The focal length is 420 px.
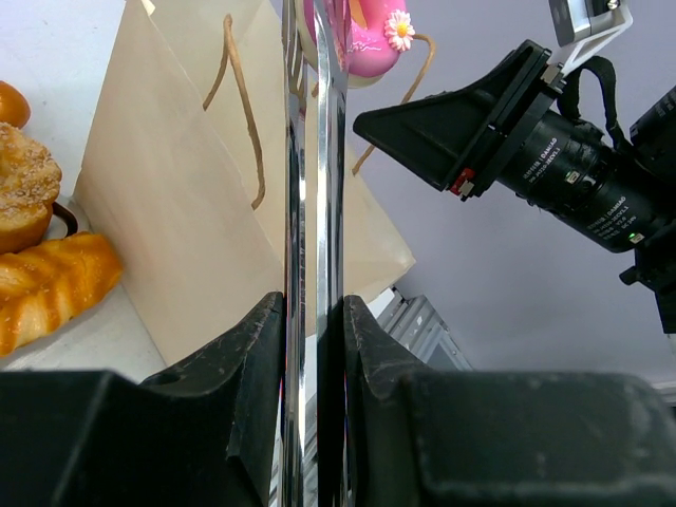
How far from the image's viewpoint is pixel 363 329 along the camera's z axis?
0.108 meters

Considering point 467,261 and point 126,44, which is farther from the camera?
point 467,261

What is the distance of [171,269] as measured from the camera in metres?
0.394

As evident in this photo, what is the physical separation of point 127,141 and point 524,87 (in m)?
0.317

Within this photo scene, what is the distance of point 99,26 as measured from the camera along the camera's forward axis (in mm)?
599

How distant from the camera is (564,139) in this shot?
25.1 centimetres

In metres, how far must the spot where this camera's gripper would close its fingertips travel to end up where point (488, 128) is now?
0.176

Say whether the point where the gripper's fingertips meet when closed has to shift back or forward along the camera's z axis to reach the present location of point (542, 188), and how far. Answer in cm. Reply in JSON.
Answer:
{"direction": "forward", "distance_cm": 11.4}

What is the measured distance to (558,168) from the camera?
25.4cm

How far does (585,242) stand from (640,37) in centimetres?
27.4

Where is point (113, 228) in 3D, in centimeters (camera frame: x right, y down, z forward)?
(-23.4, -3.1, 44.6)

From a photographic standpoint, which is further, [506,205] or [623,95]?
[506,205]

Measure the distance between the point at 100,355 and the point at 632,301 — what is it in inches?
28.71

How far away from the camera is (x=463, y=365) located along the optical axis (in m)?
0.831

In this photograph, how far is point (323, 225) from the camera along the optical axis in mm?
130

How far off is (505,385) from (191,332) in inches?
16.34

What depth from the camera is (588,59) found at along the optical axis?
0.824ft

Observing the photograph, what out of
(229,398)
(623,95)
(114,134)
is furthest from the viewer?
(623,95)

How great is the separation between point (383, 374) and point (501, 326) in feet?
2.502

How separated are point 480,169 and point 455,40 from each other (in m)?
0.401

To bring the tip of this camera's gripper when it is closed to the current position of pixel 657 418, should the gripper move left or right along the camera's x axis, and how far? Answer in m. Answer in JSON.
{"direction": "right", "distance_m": 0.030}

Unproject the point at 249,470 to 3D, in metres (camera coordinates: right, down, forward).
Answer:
(-0.017, 0.045, 0.086)

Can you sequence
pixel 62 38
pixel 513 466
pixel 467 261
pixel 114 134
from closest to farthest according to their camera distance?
pixel 513 466
pixel 114 134
pixel 62 38
pixel 467 261

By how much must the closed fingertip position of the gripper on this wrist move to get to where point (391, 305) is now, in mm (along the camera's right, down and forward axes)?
(120, 73, 628)

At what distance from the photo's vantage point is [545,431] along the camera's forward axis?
3.1cm

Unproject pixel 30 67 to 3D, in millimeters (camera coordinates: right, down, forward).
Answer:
(-377, -239, 515)

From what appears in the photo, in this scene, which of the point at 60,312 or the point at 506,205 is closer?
the point at 60,312
